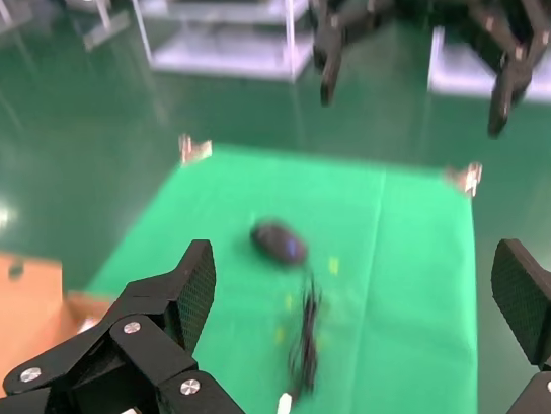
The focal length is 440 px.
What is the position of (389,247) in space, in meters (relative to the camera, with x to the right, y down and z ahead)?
(0.183, 0.064, 0.688)

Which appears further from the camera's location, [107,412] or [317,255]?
[317,255]

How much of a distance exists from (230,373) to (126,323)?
1.589 ft

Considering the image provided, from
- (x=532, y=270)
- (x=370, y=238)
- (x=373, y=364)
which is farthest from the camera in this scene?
(x=370, y=238)

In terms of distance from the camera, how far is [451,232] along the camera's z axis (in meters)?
0.698

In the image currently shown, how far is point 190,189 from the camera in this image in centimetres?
83.5

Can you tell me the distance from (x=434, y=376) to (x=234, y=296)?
29.5cm

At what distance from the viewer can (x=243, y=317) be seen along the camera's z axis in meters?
0.619

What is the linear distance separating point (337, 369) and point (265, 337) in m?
0.107

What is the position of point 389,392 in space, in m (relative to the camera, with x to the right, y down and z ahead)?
(0.139, 0.227, 0.517)

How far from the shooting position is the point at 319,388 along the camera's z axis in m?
0.531

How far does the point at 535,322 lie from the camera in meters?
0.117

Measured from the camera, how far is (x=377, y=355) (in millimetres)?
554

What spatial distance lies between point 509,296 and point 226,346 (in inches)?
19.63

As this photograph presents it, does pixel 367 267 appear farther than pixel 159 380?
Yes

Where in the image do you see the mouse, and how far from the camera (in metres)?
(278, 240), 0.679 metres

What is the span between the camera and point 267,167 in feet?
2.826

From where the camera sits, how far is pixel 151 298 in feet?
0.404
